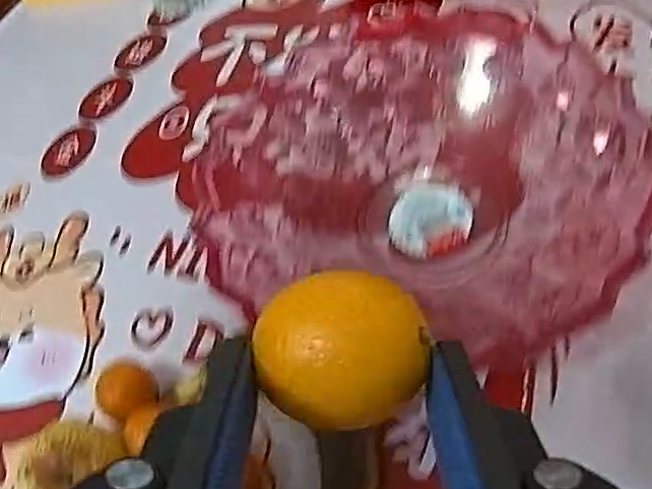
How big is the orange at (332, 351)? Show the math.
Real size ~ 3.3 cm
Edges: (253, 351), (429, 351)
Apparent size = 429 - 253 = 176 px
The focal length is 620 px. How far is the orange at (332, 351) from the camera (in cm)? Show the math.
Depth = focal length * real size / apparent size = 620 * 3.3 / 176 = 11.6 cm
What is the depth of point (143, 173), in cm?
48.2
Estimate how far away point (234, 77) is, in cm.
53.6
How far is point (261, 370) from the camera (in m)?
0.112
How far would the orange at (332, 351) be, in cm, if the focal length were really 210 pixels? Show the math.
Depth = focal length * real size / apparent size = 210 * 3.3 / 176 = 3.9 cm
